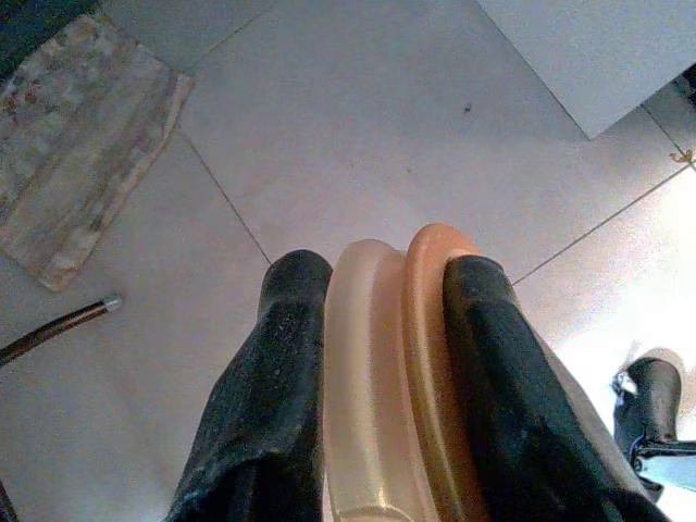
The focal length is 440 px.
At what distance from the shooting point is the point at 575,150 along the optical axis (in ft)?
1.999

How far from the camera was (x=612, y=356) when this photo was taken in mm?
598

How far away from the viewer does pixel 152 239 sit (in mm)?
704

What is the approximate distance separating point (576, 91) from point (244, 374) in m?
0.645

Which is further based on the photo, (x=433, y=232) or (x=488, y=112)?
(x=488, y=112)

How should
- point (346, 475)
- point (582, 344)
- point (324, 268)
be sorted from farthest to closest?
1. point (582, 344)
2. point (324, 268)
3. point (346, 475)

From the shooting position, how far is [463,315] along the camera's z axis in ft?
0.251

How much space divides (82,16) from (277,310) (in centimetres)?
87.6

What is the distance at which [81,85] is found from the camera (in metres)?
0.727

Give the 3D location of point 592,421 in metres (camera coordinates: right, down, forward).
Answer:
(0.032, 0.022, 0.059)

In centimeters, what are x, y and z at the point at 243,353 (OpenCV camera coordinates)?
(-1.7, 1.5, 7.0)

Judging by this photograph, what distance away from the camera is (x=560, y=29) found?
524 millimetres

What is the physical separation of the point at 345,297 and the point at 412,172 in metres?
0.577

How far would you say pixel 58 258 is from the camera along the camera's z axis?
721 millimetres

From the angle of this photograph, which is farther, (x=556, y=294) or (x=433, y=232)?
(x=556, y=294)

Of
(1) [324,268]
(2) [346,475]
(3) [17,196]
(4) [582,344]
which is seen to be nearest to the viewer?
(2) [346,475]

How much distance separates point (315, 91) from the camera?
0.673 meters

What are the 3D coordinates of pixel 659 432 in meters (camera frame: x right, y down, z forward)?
(0.380, 0.211, 0.539)

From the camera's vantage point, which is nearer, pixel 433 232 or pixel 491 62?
pixel 433 232

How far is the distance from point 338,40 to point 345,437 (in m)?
0.693

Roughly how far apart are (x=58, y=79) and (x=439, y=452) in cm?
89.4

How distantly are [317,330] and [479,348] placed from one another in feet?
0.090

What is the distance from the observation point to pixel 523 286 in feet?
2.017
